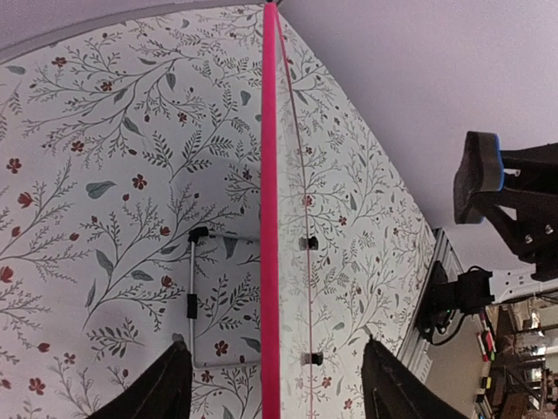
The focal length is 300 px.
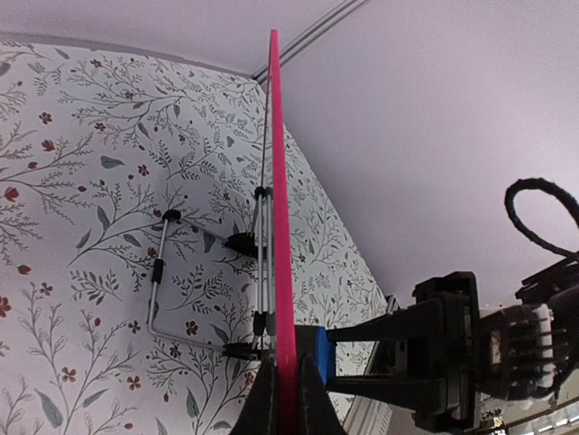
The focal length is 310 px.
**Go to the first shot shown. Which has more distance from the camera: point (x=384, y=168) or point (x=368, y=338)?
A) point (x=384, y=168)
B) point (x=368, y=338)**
A) point (x=384, y=168)

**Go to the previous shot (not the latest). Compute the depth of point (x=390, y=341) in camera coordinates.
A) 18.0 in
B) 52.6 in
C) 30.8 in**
A) 18.0 in

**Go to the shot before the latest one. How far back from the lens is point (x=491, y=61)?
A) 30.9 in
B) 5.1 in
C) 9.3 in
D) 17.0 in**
D) 17.0 in

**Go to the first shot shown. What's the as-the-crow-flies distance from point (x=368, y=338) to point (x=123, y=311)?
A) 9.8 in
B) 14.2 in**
B) 14.2 in

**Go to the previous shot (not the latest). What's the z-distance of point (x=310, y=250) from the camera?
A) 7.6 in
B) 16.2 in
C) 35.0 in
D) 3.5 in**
B) 16.2 in

